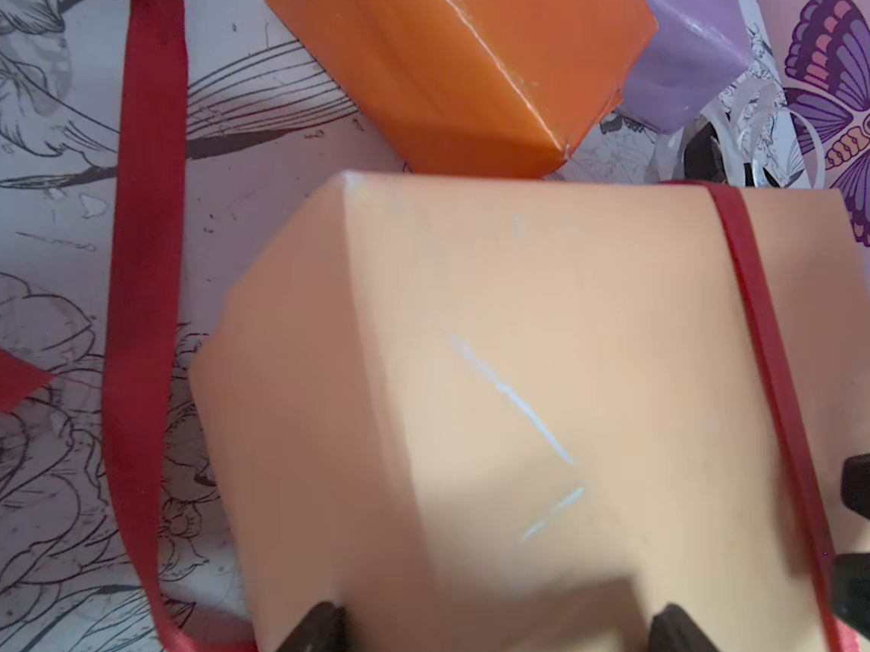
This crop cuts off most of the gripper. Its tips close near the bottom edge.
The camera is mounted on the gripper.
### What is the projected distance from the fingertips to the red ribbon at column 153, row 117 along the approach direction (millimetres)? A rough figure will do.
136 millimeters

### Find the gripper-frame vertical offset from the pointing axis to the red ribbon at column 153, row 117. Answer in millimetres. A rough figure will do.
Up 73 millimeters

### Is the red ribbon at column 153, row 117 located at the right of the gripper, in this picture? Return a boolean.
False

